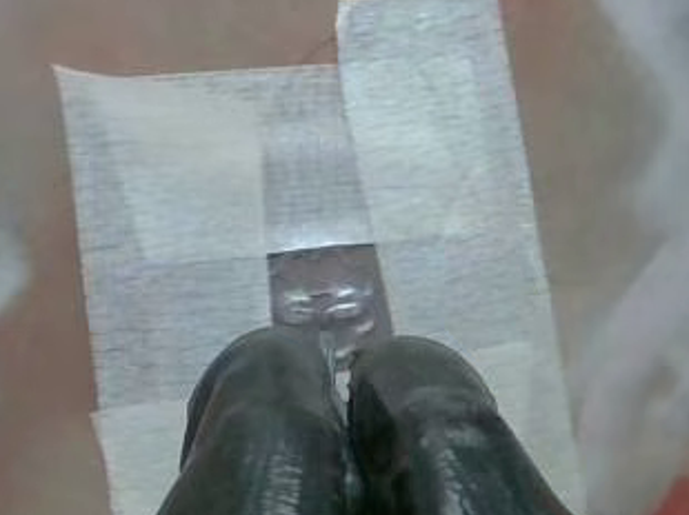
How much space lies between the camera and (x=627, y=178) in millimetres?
192

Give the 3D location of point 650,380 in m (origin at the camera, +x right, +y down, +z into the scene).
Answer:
(0.066, 0.027, 0.201)

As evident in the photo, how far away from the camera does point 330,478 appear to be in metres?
0.068

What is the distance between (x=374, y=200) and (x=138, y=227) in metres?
0.045

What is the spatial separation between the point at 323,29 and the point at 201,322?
2.32 inches

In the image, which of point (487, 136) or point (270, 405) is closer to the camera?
point (270, 405)

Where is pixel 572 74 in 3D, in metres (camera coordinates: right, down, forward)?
(0.044, -0.036, 0.185)

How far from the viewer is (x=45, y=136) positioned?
0.155 m

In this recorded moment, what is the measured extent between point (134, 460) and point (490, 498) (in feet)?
0.380

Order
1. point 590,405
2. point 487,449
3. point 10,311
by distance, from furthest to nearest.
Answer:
point 590,405, point 10,311, point 487,449

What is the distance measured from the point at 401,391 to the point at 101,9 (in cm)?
10.8

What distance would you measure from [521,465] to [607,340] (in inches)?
5.23

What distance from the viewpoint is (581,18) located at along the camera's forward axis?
0.184m

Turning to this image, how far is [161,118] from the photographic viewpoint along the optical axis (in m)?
0.161

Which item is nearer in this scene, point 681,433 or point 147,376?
point 147,376

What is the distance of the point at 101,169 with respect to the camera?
159mm

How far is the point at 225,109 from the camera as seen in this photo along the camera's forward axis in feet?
0.539

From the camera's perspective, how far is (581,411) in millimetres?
196

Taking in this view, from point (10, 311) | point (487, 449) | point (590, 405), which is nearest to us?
point (487, 449)

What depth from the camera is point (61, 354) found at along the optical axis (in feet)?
0.525

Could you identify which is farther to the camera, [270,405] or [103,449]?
[103,449]

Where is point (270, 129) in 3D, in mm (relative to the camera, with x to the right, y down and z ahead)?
(-15, -24, 167)

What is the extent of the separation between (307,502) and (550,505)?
18 millimetres
